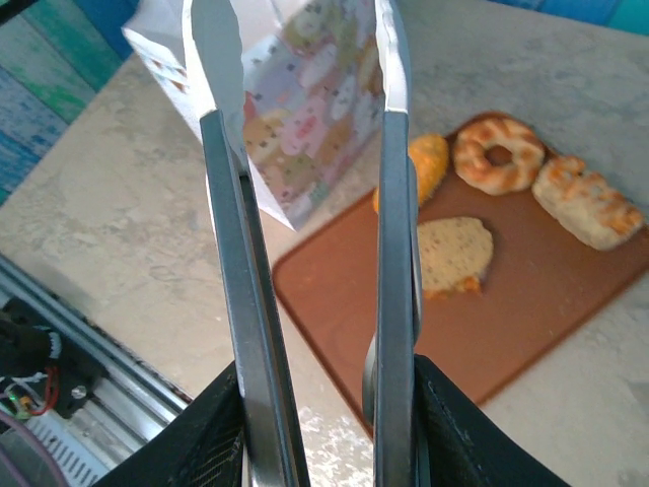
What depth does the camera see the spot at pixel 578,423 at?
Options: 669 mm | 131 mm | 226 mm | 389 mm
389 mm
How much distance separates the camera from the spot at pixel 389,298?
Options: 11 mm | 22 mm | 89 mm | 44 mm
89 mm
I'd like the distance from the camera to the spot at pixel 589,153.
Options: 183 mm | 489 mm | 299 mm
489 mm
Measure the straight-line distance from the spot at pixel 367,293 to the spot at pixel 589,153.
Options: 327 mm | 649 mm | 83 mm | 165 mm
327 mm
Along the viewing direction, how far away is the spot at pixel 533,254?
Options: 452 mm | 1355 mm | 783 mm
452 mm
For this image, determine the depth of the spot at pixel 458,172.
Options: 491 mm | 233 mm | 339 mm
491 mm
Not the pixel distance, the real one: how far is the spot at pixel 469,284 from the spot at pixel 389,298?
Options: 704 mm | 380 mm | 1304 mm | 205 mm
380 mm
